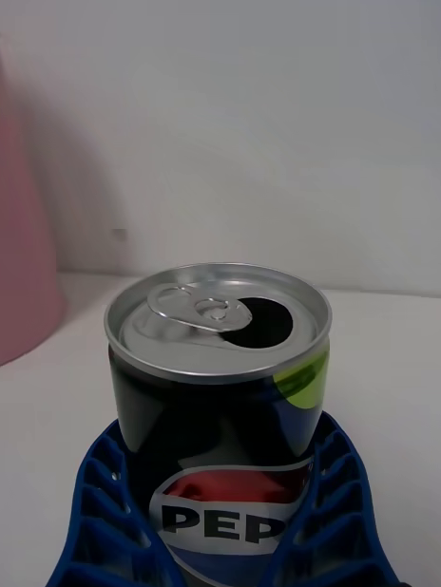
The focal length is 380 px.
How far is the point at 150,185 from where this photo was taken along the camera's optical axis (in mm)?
349

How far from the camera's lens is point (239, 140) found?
0.31 meters

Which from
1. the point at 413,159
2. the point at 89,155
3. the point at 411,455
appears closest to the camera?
the point at 411,455

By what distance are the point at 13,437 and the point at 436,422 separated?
0.27m

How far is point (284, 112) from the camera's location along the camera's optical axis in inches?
11.64

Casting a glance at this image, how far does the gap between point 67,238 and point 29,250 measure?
107 millimetres

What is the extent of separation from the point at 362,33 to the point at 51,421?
342mm

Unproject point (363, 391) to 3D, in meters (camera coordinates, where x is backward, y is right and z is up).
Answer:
(-0.258, 0.099, -0.068)

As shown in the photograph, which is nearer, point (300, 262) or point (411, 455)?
point (411, 455)

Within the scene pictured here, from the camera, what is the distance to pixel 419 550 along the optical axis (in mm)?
173

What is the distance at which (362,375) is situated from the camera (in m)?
0.27

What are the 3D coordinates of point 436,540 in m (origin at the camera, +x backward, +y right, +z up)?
(-0.177, 0.103, -0.118)

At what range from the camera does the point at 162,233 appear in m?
0.37

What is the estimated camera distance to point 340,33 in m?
0.26

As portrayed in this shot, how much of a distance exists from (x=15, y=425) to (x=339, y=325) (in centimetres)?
25.7

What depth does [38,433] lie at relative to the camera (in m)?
0.24

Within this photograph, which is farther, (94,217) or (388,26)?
(94,217)

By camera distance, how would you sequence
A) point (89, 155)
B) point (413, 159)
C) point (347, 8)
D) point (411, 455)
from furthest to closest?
point (89, 155)
point (413, 159)
point (347, 8)
point (411, 455)

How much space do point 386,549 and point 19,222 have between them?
0.31m

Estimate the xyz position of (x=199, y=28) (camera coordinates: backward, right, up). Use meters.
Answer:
(-0.277, -0.016, 0.199)

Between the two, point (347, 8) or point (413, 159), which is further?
point (413, 159)

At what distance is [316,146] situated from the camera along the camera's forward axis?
304 mm

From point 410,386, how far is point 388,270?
0.419 feet
